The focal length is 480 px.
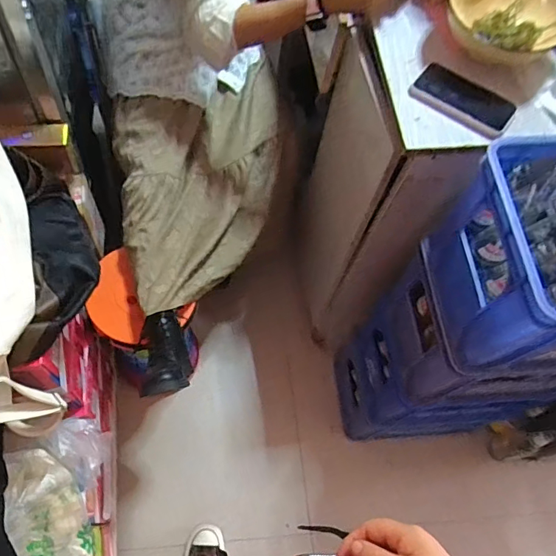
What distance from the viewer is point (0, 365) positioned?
0.669 meters

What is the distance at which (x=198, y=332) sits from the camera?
141.4 centimetres

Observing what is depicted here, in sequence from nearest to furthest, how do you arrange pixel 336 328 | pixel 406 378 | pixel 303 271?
pixel 406 378 → pixel 336 328 → pixel 303 271

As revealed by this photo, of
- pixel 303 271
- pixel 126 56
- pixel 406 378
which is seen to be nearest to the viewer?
pixel 406 378

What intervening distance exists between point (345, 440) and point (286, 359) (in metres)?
0.289

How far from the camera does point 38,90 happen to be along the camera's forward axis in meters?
0.824

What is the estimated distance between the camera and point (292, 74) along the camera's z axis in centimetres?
161.3

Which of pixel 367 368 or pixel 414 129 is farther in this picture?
pixel 367 368

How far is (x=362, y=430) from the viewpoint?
49.38 inches

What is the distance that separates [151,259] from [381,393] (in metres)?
0.603

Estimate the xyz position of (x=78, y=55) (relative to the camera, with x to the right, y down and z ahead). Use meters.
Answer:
(-0.467, -0.509, 1.151)

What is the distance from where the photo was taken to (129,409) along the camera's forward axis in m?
1.291

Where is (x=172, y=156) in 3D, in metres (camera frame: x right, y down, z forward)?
(-0.228, -0.255, 1.050)

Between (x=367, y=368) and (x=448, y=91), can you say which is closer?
(x=448, y=91)

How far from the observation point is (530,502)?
129.8 cm

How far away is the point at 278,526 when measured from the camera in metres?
1.217

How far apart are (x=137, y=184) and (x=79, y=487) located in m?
0.630

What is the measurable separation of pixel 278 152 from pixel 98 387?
710 mm

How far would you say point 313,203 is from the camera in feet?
4.345

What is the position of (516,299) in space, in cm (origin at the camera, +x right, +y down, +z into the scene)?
(30.5, 3.3, 66.5)

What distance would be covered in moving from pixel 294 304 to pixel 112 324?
0.635 m

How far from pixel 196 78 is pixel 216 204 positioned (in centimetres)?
27.7

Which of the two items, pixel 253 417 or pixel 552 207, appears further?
pixel 253 417
